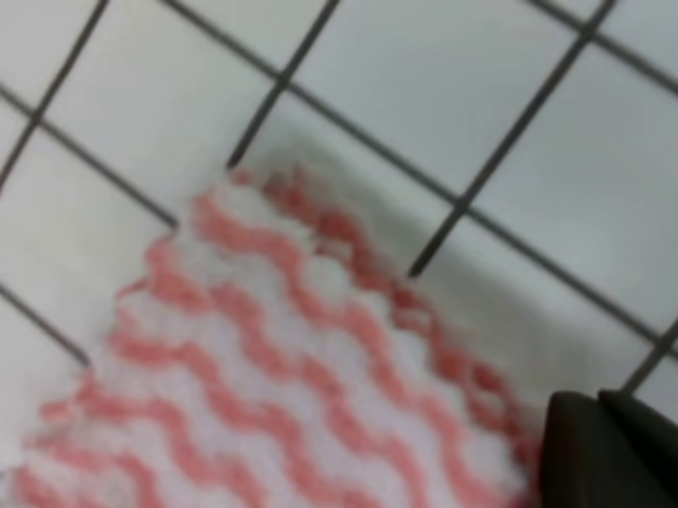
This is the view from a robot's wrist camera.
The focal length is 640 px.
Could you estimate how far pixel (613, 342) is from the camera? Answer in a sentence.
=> Pixel (613, 342) appears at a camera distance of 13.4 cm.
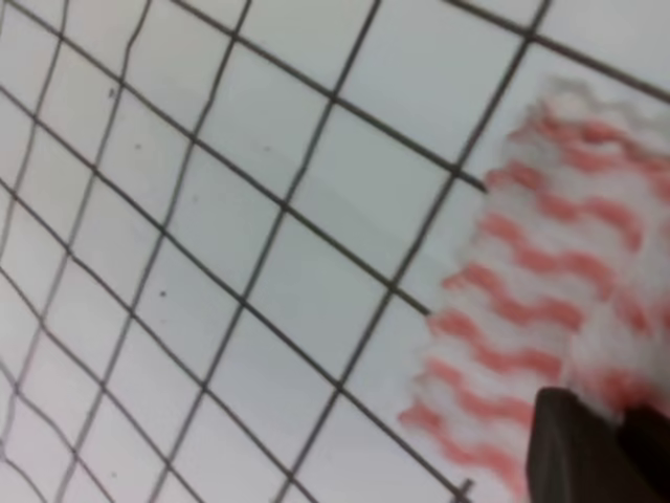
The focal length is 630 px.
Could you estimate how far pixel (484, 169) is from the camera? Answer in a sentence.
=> Pixel (484, 169) appears at a camera distance of 17.6 cm.
